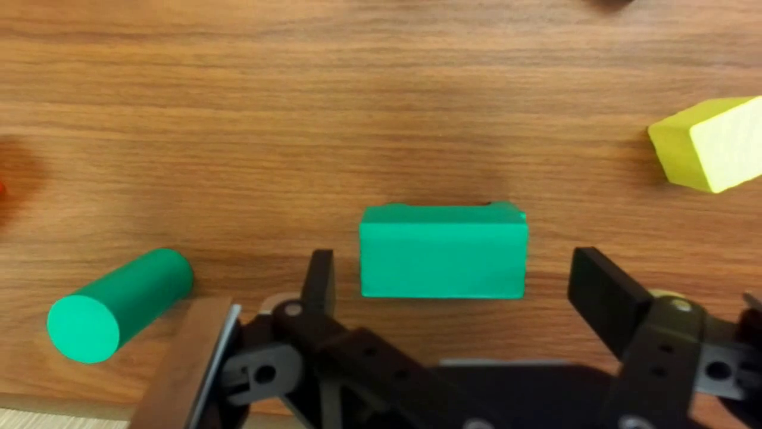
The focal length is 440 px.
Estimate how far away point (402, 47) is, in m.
0.207
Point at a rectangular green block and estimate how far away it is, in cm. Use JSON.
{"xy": [440, 252], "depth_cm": 17.0}
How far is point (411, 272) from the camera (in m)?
0.173
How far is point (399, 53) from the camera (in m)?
0.207
